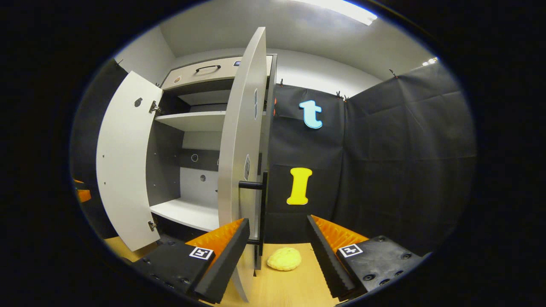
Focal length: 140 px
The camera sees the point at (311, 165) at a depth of 37.6 inches.
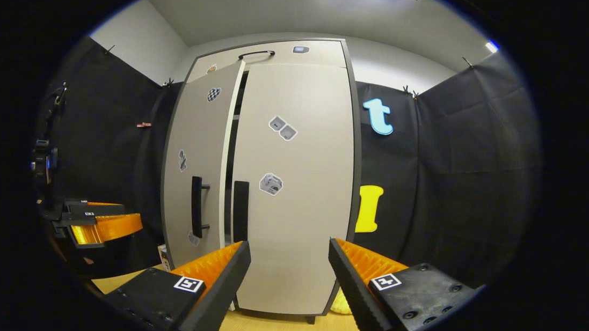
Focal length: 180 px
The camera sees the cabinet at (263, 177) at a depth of 13.8 inches.
